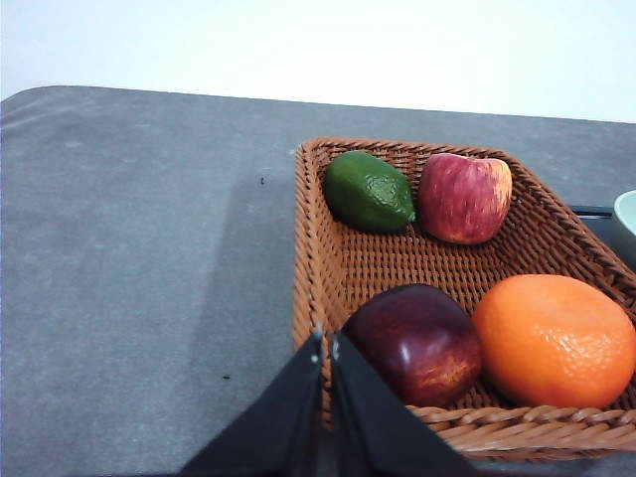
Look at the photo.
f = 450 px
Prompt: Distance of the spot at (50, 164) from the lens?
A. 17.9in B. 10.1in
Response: A

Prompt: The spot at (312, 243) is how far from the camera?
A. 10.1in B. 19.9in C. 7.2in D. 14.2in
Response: A

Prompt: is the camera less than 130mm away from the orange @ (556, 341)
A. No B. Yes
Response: A

